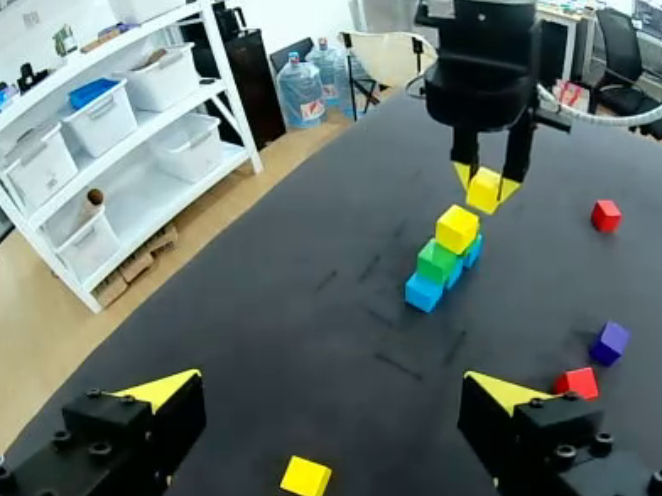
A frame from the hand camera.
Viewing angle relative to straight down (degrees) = 43
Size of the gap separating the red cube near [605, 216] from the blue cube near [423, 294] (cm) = 25.8
